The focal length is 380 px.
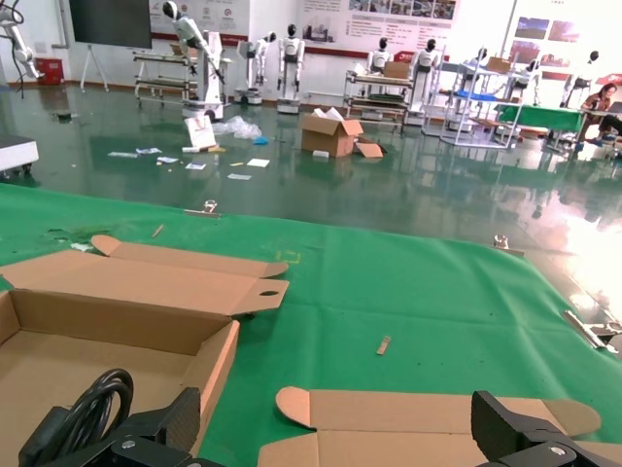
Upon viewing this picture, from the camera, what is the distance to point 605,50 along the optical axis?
4842 millimetres

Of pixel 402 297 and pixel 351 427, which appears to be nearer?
pixel 351 427

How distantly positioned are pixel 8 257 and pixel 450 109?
5906 millimetres

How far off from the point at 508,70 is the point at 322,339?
558.1 centimetres

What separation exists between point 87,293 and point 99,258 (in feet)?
0.548

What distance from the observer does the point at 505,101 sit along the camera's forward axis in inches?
184.79

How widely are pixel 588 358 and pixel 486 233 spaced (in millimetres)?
2555

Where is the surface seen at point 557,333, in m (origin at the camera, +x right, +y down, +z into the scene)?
(0.321, 0.127, 0.495)

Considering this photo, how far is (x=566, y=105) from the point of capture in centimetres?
507.3

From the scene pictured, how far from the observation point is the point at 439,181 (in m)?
3.798

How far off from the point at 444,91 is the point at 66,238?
18.827 feet

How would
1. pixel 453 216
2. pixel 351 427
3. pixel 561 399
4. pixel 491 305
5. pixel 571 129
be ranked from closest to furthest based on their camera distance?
pixel 351 427
pixel 561 399
pixel 491 305
pixel 453 216
pixel 571 129

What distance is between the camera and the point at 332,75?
19.905 ft

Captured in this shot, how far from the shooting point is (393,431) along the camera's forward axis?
1.105 ft

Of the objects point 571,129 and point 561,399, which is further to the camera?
point 571,129

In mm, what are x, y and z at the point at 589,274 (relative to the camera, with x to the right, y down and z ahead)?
(1715, 240, 2337)

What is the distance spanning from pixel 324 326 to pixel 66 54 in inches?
278.84

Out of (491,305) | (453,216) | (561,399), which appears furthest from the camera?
(453,216)

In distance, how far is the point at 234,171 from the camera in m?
3.436

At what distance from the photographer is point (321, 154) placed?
13.830 feet

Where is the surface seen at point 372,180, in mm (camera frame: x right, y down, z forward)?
(570, -531, 3644)

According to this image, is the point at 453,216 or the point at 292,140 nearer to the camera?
the point at 453,216

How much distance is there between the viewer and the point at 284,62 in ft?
19.890
